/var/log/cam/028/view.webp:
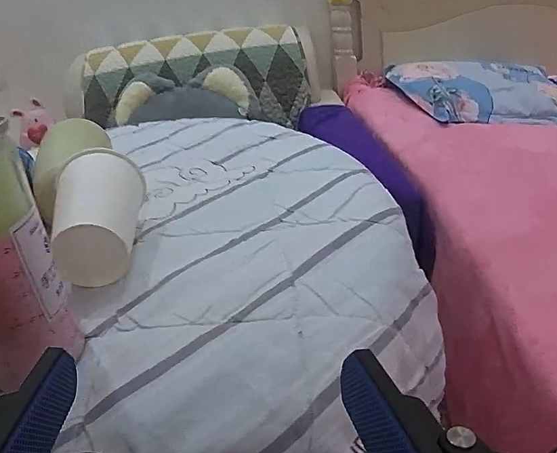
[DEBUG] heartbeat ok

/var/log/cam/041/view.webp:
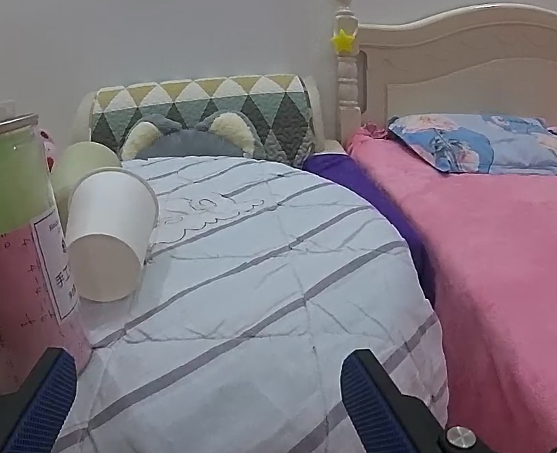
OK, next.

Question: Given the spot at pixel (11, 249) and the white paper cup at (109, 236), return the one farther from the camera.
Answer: the white paper cup at (109, 236)

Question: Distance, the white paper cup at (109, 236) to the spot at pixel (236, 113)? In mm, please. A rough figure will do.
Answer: 935 mm

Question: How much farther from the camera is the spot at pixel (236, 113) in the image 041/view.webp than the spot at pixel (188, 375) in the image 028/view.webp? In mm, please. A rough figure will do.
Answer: 929 mm

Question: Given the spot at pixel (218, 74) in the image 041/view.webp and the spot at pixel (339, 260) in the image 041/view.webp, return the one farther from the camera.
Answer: the spot at pixel (218, 74) in the image 041/view.webp

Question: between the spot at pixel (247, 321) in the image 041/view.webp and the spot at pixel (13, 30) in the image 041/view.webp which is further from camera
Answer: the spot at pixel (13, 30) in the image 041/view.webp

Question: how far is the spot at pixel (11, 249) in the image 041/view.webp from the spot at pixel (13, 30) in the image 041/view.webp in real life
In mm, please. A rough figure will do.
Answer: 1445 mm

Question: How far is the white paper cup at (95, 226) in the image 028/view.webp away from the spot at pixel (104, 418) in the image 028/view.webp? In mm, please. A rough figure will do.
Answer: 115 mm

